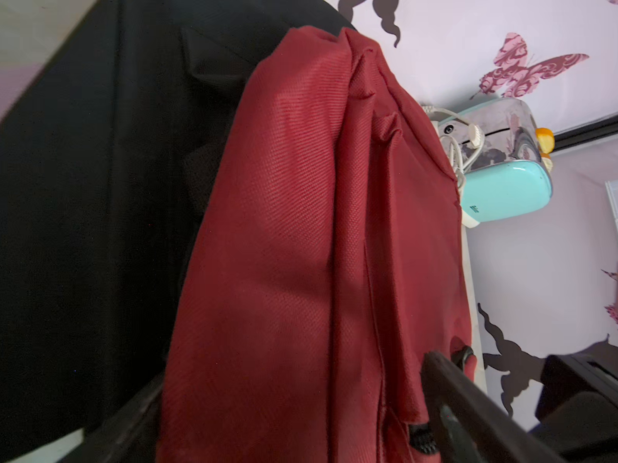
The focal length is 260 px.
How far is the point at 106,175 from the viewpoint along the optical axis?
0.099 m

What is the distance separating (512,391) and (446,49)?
2.361ft

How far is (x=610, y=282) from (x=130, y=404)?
83.4 cm

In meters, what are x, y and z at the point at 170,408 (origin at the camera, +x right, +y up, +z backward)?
(-0.038, -0.045, -0.071)

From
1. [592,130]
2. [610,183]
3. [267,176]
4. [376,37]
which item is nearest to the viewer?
[267,176]

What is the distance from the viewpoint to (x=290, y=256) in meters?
0.091

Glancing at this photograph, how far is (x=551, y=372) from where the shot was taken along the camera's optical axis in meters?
0.152

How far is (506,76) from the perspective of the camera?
0.531 meters

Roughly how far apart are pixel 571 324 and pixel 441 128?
495 millimetres

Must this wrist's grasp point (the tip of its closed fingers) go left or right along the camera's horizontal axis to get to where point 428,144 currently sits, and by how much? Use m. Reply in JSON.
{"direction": "right", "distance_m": 0.101}

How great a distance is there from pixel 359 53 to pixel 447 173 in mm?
158

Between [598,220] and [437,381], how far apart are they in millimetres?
787

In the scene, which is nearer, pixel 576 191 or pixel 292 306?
pixel 292 306

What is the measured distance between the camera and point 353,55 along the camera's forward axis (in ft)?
0.425

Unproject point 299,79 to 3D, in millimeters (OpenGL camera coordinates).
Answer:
(-3, 55, -98)

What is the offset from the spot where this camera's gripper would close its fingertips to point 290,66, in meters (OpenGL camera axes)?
(-0.006, 0.109, -0.004)

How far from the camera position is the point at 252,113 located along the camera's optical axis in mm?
92

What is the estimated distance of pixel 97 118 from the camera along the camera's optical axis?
0.099 meters

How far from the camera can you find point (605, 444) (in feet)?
0.359

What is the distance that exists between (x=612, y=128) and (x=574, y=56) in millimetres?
240

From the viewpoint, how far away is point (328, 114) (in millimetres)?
108

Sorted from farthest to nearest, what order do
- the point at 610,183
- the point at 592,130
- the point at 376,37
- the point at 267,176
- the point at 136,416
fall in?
the point at 592,130 > the point at 610,183 > the point at 376,37 > the point at 267,176 > the point at 136,416

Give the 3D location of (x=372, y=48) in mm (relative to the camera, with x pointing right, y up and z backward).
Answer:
(35, 95, -141)

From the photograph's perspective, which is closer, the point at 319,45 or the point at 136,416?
the point at 136,416

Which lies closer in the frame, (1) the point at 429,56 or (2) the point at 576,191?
(1) the point at 429,56

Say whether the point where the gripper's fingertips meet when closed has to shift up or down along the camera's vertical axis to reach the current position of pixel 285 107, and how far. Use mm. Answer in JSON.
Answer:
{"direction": "up", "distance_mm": 90}

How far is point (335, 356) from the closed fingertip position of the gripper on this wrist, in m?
0.012
